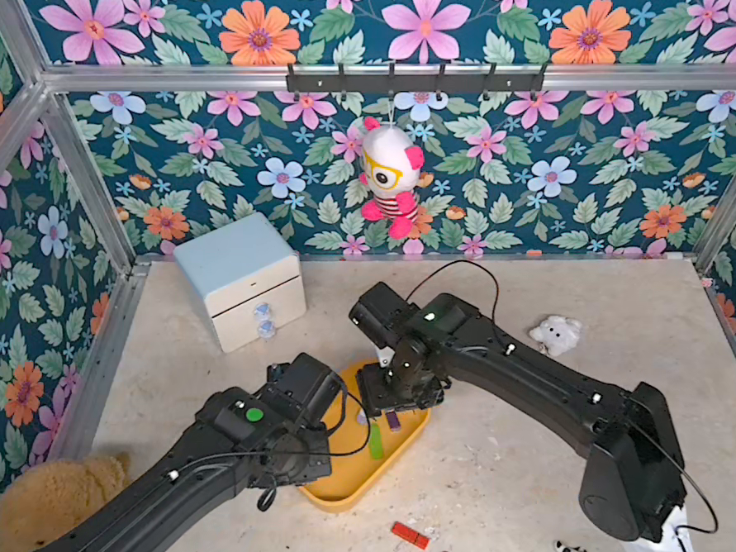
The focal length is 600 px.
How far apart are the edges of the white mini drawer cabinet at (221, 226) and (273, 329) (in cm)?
20.0
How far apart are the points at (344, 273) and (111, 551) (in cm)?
82.5
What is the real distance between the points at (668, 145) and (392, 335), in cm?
68.5
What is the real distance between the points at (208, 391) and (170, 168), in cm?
41.2
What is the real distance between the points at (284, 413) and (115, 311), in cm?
74.7
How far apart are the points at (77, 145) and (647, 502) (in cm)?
102.0
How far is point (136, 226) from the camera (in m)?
1.21
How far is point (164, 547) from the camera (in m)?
0.49
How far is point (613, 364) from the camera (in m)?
1.07
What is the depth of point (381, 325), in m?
0.73
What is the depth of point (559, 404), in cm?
56.7
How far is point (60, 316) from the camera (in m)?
1.06
